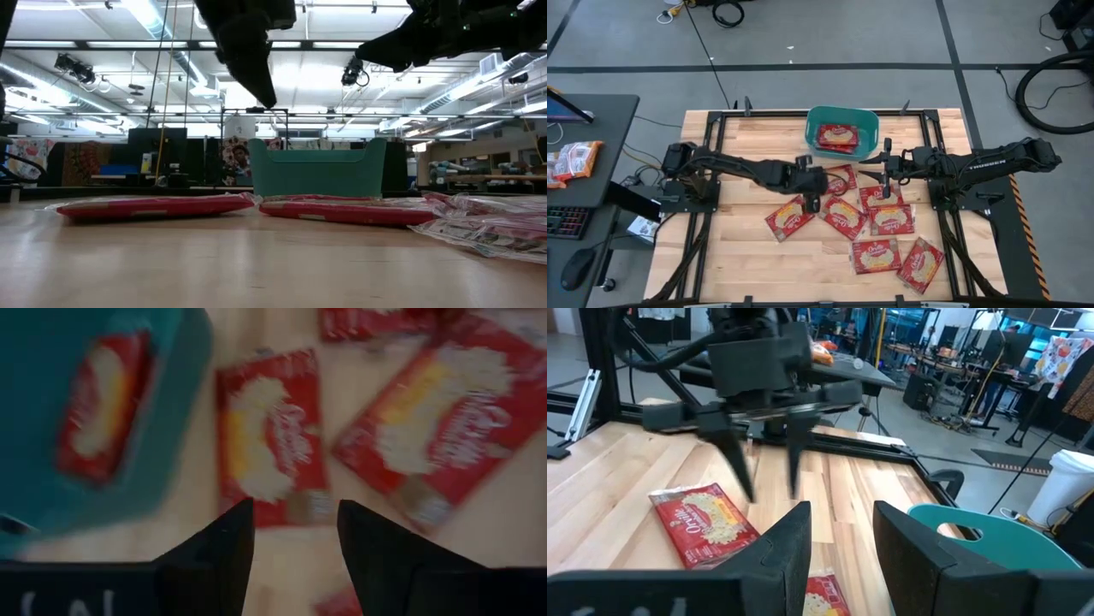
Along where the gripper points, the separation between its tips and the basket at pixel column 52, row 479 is 17.9 cm.
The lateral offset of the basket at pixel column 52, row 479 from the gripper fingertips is 25.6 cm to the left.
